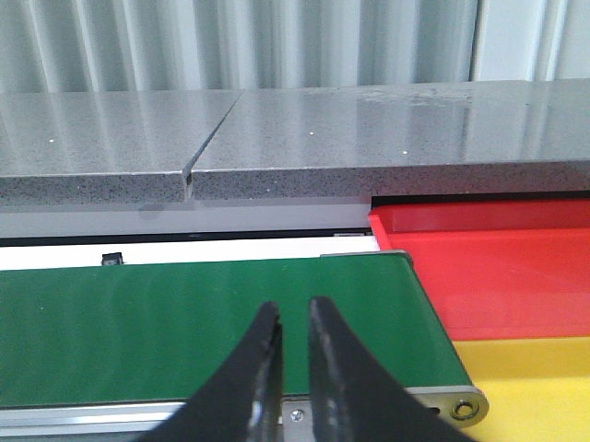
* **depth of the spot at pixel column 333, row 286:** 0.34 m
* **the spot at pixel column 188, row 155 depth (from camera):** 0.57 m
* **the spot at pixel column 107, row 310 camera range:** 0.32 m
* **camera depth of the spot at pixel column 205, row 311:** 0.32 m
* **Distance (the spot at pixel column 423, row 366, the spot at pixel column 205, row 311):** 0.15 m
